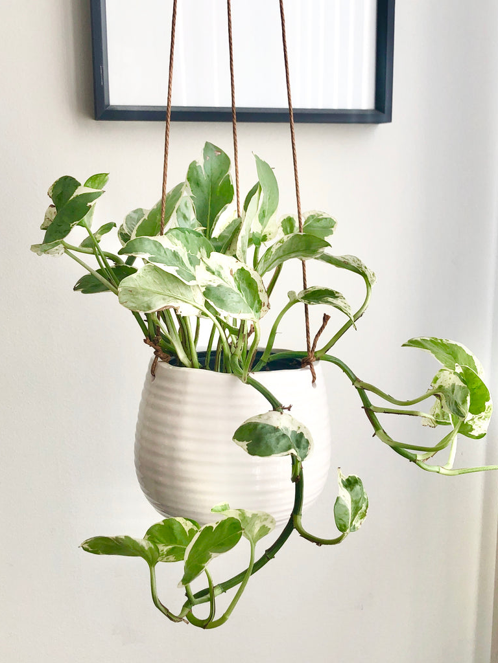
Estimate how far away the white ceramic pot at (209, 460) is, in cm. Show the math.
Opposite edges: (134, 444), (330, 444)
Physical size ≈ 16.5 cm
Size in the image = 330 - 134 = 196 px
Focal length ≈ 690 px
Distance from the camera = focal length × physical size / size in the image = 690 × 16.5 / 196 = 58.1 cm
